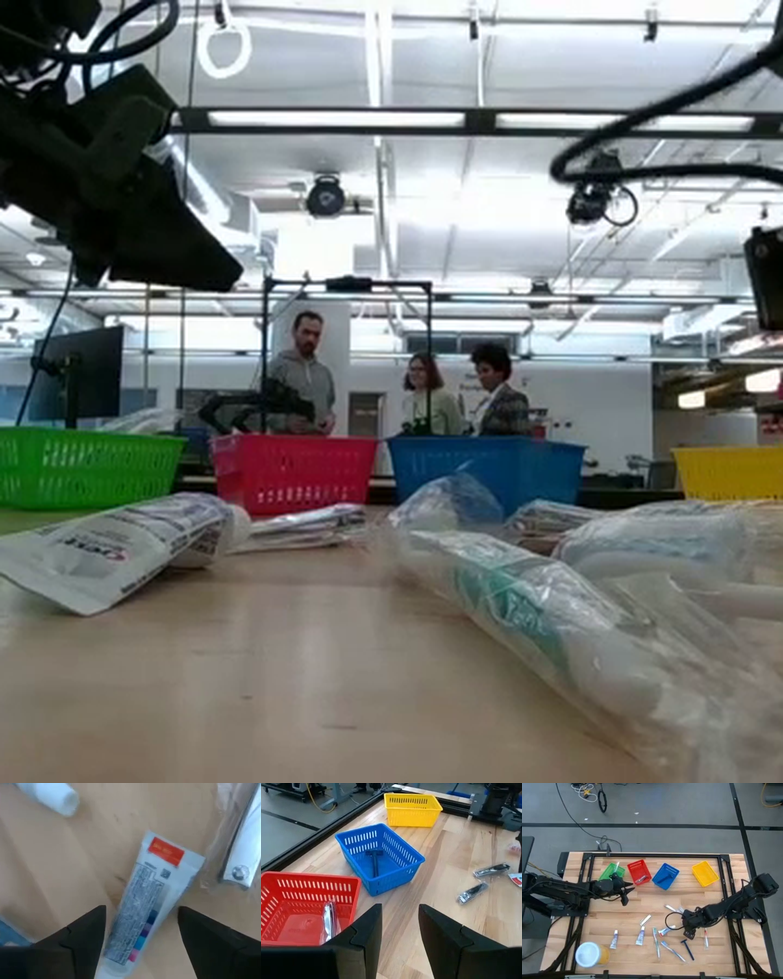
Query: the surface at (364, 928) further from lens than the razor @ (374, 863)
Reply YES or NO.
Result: NO.
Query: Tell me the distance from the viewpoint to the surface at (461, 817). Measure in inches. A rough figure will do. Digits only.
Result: 22
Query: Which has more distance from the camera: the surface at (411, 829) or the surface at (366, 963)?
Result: surface at (411, 829)
